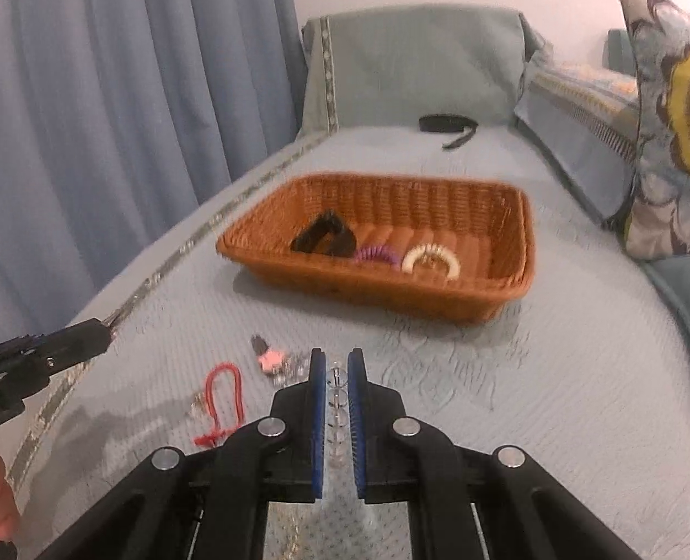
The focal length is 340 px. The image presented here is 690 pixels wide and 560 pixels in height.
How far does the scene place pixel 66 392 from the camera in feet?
0.852

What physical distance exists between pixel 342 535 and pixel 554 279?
308 millimetres

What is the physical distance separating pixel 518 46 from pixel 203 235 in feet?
3.698

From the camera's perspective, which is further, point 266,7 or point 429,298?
point 266,7

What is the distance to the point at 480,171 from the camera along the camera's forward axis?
0.583 meters

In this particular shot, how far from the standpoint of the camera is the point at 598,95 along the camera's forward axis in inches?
16.88

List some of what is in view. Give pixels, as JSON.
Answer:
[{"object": "purple coil", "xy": [378, 255]}, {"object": "cream band", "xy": [430, 260]}, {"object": "black clip", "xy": [325, 238]}]

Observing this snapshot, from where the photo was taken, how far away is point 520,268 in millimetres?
223

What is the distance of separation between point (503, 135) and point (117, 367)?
1.016 meters

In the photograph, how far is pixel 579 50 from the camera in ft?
2.751

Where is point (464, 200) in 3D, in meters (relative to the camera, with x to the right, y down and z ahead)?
(0.136, -0.090, 0.362)

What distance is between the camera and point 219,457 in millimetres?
67

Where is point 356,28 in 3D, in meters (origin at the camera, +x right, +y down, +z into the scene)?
(0.046, -0.877, 0.948)

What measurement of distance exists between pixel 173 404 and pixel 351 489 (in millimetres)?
162

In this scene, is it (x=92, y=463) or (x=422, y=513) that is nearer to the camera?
(x=422, y=513)

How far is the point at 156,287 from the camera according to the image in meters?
0.397

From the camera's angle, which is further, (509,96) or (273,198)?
(509,96)

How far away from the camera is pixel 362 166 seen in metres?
0.666
